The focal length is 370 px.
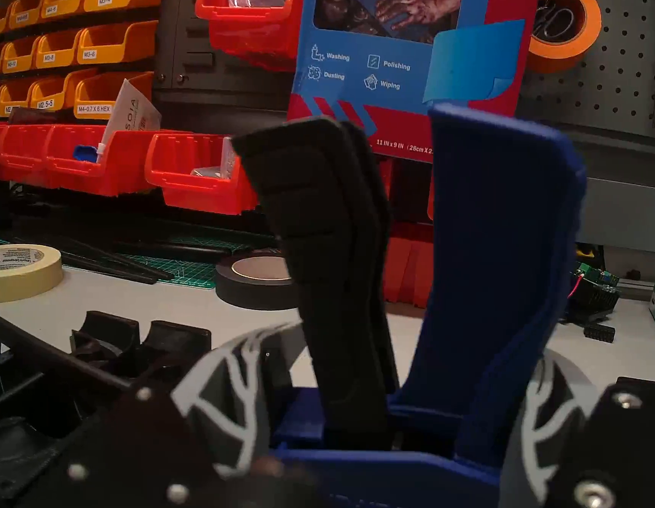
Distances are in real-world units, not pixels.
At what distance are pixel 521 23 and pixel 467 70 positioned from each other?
5.4cm

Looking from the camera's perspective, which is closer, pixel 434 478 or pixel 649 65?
pixel 434 478

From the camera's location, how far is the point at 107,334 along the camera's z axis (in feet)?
0.641

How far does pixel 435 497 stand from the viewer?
92 millimetres

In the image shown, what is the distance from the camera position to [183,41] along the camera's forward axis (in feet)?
1.711

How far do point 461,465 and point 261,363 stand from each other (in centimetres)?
5.8

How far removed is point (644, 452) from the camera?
55 millimetres

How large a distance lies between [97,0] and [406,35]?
0.474 metres

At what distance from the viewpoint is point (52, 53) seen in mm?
501

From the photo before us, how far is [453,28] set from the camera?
247mm

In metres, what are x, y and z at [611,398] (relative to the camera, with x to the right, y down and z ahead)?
(0.064, 0.035, 0.073)

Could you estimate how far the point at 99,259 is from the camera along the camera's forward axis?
17.45 inches

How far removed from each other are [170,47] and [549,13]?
0.525 m

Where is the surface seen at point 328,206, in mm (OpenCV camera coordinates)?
(0, -10, 78)

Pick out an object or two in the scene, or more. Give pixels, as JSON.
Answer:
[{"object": "black trigger", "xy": [329, 254]}]

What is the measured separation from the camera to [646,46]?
355 mm

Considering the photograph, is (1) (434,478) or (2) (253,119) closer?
(1) (434,478)

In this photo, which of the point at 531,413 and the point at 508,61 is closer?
the point at 531,413
